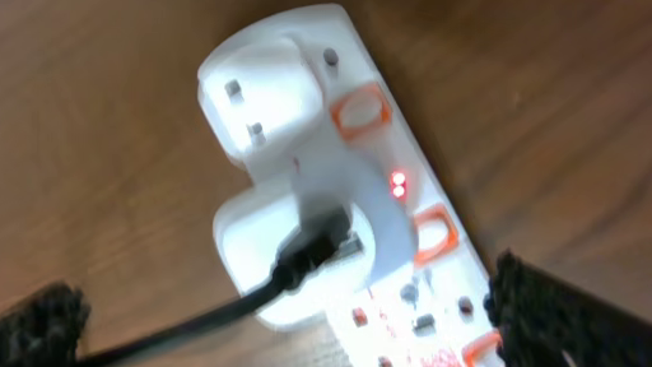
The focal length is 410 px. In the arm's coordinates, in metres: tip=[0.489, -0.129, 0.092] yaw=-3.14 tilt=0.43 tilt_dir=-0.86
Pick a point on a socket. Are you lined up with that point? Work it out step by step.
Socket: pixel (375, 171)
Going straight down, the gripper lands at: (268, 304)
Gap right in the picture ≈ 0.021 m
Gap up in the picture ≈ 0.026 m
Picture right, in the arm's axes = (cos(yaw), sin(yaw)) = (cos(-3.14), sin(-3.14)) = (-1.000, -0.002)
Picture up, in the arm's axes = (-sin(yaw), cos(yaw)) = (0.002, -1.000)
Move = gap right × picture right + gap up × picture up = 0.021 × (-1.000, -0.002) + 0.026 × (0.002, -1.000) = (-0.021, -0.026) m
New position = tip + move = (0.489, -0.129) + (-0.021, -0.026) = (0.468, -0.155) m
Distance to move = √((-0.021)² + (-0.026)²) = 0.033 m
Lined up (within 0.02 m)? 0.033 ≥ 0.02, so no
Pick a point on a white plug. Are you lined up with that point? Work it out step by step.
White plug: pixel (260, 94)
Going straight down, the gripper lands at: (268, 304)
Gap right in the picture ≈ -0.024 m
Gap up in the picture ≈ 0.051 m
Picture right, in the arm's axes = (cos(yaw), sin(yaw)) = (cos(-3.14), sin(-3.14)) = (-1.000, -0.002)
Picture up, in the arm's axes = (-sin(yaw), cos(yaw)) = (0.002, -1.000)
Move = gap right × picture right + gap up × picture up = -0.024 × (-1.000, -0.002) + 0.051 × (0.002, -1.000) = (0.024, -0.051) m
New position = tip + move = (0.489, -0.129) + (0.024, -0.051) = (0.513, -0.180) m
Distance to move = √(0.024² + (-0.051)²) = 0.056 m
Lined up (within 0.02 m)? 0.056 ≥ 0.02, so no
